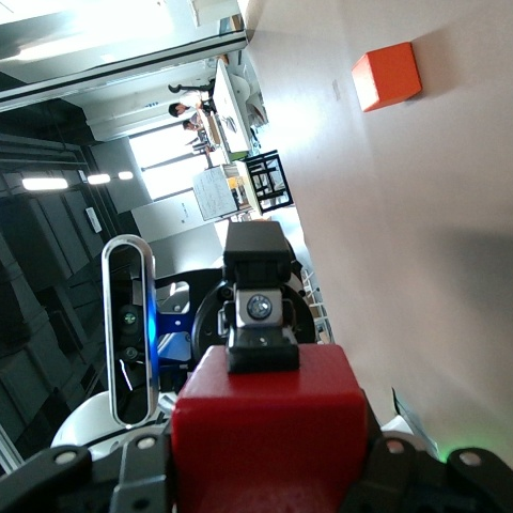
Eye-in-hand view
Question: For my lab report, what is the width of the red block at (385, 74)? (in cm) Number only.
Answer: 6.5

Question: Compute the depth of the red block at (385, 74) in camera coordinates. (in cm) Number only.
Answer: 39.5

